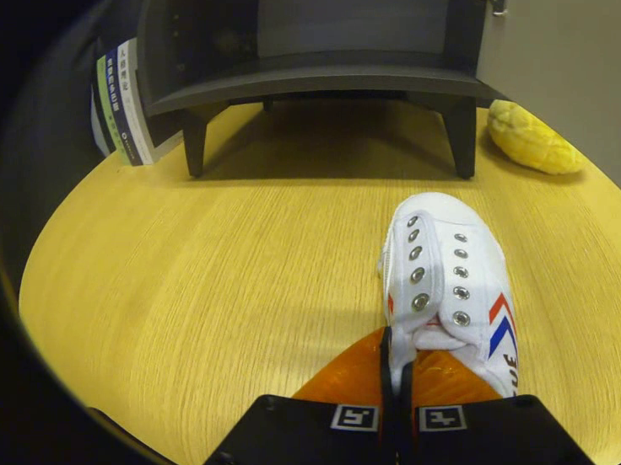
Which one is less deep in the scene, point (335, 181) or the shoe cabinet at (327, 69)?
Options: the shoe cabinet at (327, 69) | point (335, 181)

the shoe cabinet at (327, 69)

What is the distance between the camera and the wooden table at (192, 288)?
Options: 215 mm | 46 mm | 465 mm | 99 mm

215 mm

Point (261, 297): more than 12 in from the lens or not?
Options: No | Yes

No

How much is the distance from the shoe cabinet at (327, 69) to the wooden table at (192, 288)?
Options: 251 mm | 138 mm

251 mm

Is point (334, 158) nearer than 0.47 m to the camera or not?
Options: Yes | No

Yes

